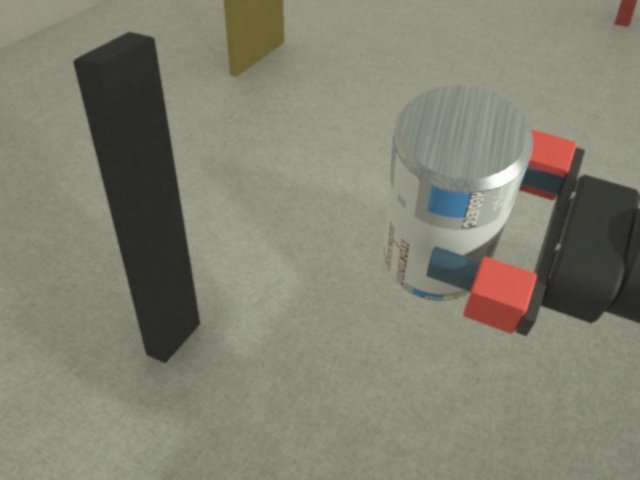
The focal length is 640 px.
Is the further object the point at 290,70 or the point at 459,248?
the point at 290,70

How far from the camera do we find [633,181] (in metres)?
1.962

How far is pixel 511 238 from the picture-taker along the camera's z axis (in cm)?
173.9

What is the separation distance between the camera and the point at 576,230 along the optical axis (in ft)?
1.038

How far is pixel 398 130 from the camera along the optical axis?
0.306 meters

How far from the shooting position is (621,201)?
1.063 feet

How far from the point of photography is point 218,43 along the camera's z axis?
9.152 ft

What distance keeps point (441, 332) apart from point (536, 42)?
1866 mm

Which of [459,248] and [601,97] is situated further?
[601,97]

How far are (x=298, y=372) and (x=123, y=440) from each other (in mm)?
377

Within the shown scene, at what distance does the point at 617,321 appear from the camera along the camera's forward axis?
59.01 inches

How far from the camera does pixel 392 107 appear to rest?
2332 millimetres

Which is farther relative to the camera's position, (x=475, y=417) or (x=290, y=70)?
(x=290, y=70)

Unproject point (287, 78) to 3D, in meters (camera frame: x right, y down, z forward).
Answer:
(-0.129, -0.639, 2.518)

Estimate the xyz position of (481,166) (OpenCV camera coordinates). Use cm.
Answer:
(7.4, -3.4, 29.1)

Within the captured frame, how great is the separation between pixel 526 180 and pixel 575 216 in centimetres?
4.9

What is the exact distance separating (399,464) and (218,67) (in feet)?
6.158

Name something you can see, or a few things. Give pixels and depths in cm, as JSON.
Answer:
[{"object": "can", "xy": [451, 181], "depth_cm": 28.9}]
